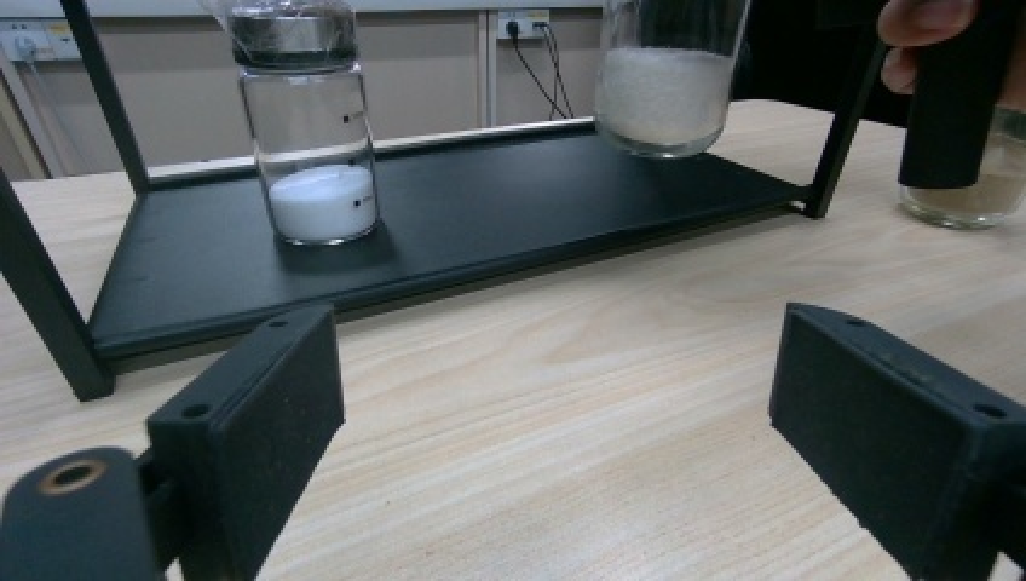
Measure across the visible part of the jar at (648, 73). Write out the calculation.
Actual span: about 5.5 cm
Endpoints: (600, 69), (730, 82)
Apparent span = sqrt((730 - 600)^2 + (82 - 69)^2) = 131 px
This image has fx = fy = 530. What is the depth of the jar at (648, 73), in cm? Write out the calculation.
Depth = focal length * actual span / apparent span = 530 * 5.5 / 131 = 22.3 cm
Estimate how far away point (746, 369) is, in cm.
20.3
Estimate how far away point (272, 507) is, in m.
0.074
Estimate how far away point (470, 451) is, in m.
0.168
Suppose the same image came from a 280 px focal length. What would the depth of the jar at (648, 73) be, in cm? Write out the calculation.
Depth = focal length * actual span / apparent span = 280 * 5.5 / 131 = 11.8 cm
